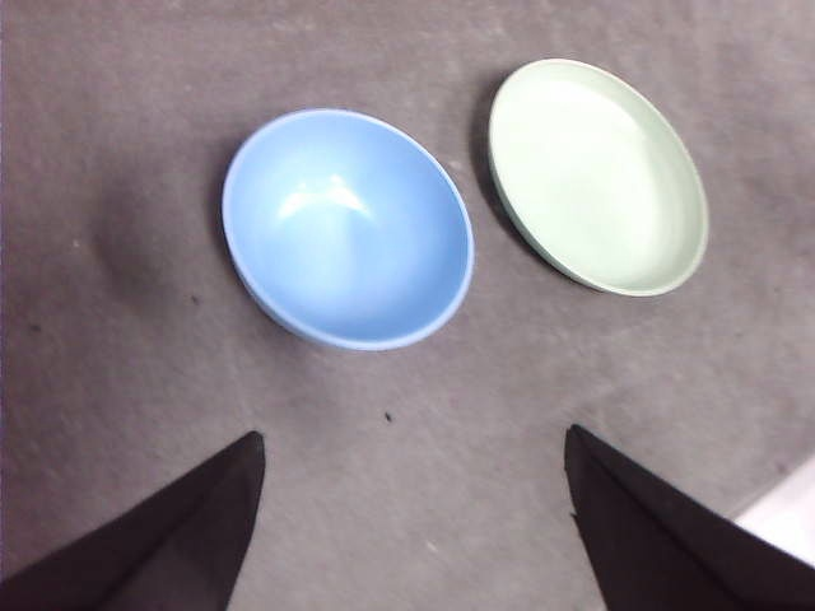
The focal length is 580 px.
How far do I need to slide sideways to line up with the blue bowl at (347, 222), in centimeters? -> left 4.4
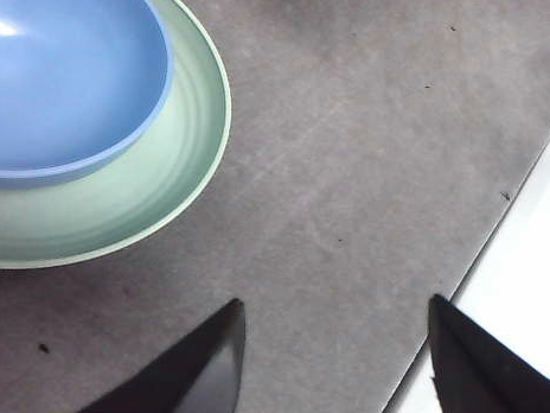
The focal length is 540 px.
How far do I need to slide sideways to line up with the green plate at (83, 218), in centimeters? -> left 12.2
